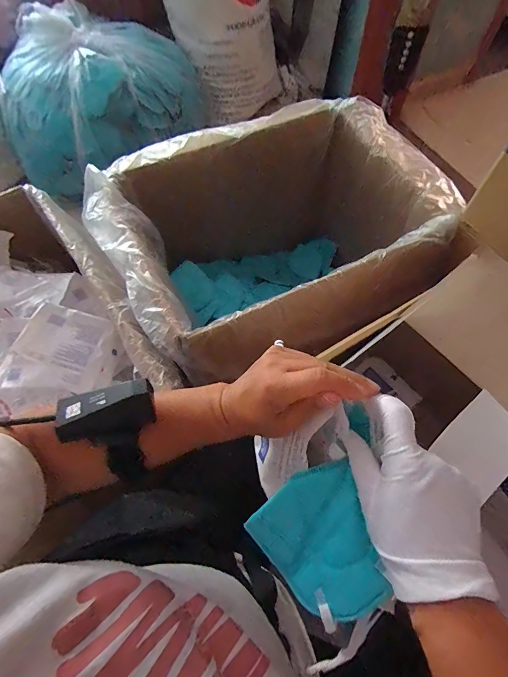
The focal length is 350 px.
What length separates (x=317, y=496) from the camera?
275 mm

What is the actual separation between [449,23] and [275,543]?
87.92 inches

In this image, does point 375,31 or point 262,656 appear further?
point 375,31

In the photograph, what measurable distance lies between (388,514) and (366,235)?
3.393 feet

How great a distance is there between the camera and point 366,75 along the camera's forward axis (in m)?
1.484

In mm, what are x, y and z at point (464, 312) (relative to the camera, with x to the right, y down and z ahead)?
(382, -48, 616)

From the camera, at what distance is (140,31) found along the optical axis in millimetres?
1269

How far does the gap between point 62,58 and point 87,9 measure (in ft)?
0.654

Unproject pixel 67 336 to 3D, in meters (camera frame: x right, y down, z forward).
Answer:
(-0.311, -0.003, 0.605)

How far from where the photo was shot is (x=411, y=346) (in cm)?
66.5

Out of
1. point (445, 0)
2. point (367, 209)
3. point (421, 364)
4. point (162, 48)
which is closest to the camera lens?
point (421, 364)

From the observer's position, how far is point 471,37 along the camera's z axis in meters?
1.592

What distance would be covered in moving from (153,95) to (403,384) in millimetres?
1325

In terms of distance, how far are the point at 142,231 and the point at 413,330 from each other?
559 millimetres

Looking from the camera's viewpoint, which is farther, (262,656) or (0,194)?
(0,194)

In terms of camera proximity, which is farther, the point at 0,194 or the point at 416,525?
the point at 0,194

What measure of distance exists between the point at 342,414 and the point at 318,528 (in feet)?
0.303

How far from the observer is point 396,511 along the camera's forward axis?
21.9 centimetres

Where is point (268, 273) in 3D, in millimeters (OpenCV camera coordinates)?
(51, -209, 1137)

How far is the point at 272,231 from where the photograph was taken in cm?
105.0

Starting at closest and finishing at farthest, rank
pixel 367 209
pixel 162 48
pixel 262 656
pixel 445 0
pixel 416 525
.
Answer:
pixel 416 525, pixel 262 656, pixel 367 209, pixel 162 48, pixel 445 0

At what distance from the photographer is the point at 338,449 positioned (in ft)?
0.944

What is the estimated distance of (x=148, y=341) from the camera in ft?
1.898
